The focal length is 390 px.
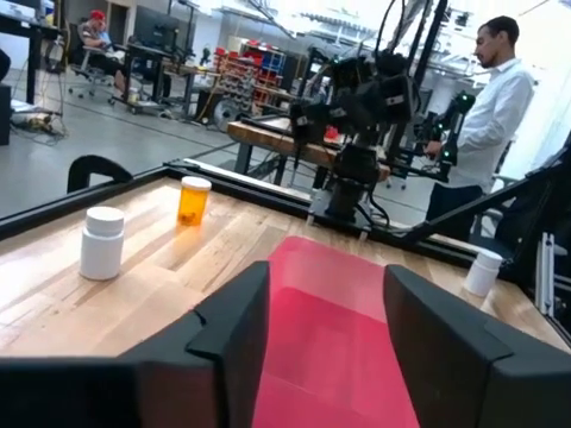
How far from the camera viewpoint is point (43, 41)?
3734 mm

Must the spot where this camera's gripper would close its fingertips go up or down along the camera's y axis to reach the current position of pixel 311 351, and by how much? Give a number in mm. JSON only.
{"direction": "down", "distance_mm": 119}

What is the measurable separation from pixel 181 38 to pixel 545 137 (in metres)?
4.063

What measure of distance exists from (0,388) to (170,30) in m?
5.160

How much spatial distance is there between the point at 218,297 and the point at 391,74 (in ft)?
1.961

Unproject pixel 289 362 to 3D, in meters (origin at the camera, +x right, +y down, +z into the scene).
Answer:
(0.004, 0.141, 0.364)

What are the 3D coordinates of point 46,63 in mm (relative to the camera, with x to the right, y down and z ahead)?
(-2351, -1484, 3861)

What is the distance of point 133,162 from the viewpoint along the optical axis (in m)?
3.084

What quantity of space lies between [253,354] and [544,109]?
14.690 ft

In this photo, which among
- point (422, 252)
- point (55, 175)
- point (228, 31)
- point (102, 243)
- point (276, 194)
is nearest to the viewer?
point (102, 243)

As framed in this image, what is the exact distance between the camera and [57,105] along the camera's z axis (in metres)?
3.924

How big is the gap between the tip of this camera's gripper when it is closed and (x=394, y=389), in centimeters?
30.5

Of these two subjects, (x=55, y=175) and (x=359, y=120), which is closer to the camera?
(x=359, y=120)

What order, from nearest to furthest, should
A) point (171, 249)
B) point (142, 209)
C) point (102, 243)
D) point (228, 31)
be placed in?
point (102, 243)
point (171, 249)
point (142, 209)
point (228, 31)

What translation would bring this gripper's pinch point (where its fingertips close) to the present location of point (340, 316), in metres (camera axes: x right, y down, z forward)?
(0.053, 0.103, 0.350)

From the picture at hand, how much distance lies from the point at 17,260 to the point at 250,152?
4.589 ft

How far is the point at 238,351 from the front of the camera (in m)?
0.071

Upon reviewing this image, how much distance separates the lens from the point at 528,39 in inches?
148.23

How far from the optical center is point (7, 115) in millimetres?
3044

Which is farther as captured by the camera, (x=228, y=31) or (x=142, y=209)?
(x=228, y=31)

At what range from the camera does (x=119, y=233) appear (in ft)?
1.356

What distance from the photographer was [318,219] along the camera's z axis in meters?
0.742

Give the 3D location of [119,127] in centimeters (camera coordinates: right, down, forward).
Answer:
(-171.6, -89.3, 404.6)

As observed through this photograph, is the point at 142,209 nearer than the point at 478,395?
No

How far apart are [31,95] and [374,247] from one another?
4189 millimetres

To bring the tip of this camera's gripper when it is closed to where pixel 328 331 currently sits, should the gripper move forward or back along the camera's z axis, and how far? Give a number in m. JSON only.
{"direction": "forward", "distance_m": 0.319}

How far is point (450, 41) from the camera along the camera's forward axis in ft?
12.106
